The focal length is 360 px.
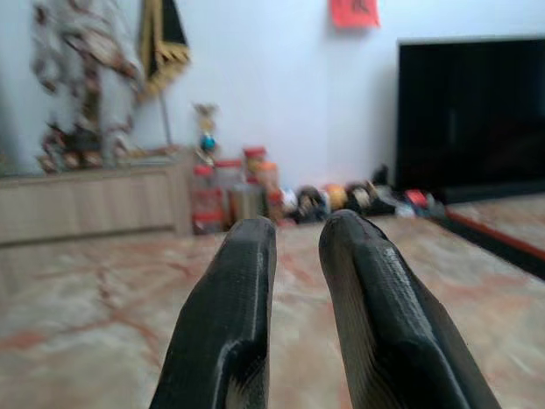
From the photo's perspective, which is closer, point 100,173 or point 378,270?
point 378,270

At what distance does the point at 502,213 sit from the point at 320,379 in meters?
0.751

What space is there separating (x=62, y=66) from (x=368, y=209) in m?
1.140

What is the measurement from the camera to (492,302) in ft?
1.644

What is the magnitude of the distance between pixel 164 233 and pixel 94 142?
35.2 centimetres

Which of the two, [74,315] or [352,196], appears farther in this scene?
[352,196]

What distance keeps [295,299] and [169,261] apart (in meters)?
0.331

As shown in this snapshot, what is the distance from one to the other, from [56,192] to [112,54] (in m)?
0.511

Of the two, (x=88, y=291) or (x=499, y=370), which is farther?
(x=88, y=291)

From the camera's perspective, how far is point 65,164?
3.090ft

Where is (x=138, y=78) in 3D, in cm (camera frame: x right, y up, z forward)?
(-46.5, 43.9, 123.0)

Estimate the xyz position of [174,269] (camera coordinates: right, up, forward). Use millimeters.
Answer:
(-195, -130, 707)

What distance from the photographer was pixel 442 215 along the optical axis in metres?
0.988

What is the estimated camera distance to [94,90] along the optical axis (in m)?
1.137

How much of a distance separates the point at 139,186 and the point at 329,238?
91.1 centimetres

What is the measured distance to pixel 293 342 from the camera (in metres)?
0.445

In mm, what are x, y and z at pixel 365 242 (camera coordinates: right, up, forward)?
(20, -8, 78)

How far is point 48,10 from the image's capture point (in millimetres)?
1063

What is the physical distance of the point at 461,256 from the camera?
2.170 ft

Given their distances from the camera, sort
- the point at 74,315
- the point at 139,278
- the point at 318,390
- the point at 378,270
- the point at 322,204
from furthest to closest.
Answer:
the point at 322,204
the point at 139,278
the point at 74,315
the point at 318,390
the point at 378,270

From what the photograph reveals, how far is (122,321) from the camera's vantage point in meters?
0.522

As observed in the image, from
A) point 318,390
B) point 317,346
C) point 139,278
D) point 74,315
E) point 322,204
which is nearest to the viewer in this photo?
point 318,390

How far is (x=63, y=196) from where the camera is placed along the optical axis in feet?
2.994
